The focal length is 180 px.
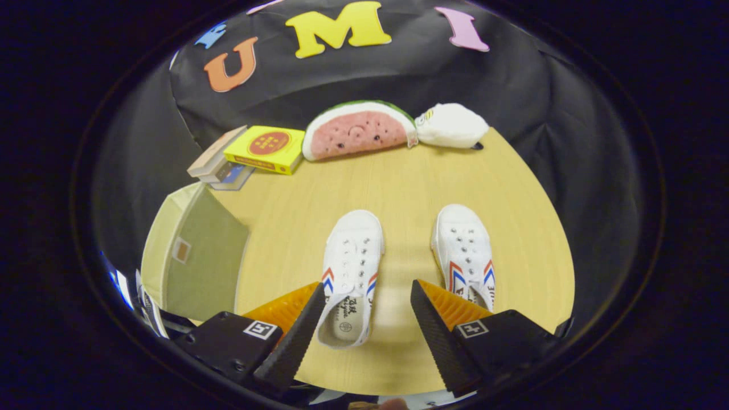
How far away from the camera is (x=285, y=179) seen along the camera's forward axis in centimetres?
44.6

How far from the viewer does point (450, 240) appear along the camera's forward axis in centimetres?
23.0

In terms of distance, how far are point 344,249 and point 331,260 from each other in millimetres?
25

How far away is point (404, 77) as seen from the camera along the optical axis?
0.47 metres

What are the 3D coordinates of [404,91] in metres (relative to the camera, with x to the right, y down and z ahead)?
(0.122, -0.480, 0.520)

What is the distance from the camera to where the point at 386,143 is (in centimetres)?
43.0

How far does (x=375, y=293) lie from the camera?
23.7 cm

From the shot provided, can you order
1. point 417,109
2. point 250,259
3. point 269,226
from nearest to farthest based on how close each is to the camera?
point 250,259, point 269,226, point 417,109

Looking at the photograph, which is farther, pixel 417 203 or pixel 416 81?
pixel 416 81

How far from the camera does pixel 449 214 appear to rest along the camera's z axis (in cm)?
26.1

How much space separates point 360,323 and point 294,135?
1.870 ft

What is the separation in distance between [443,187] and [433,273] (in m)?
0.20

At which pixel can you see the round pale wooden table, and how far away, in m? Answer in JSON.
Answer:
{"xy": [398, 188], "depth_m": 0.369}

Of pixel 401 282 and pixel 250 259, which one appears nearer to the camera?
pixel 401 282

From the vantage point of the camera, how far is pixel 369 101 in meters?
0.39

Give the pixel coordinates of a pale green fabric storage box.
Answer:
(196,256)

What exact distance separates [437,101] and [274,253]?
0.74 meters

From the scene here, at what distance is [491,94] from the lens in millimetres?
445

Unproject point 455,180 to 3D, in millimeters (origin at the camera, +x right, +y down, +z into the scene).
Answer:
(184, -69, 359)
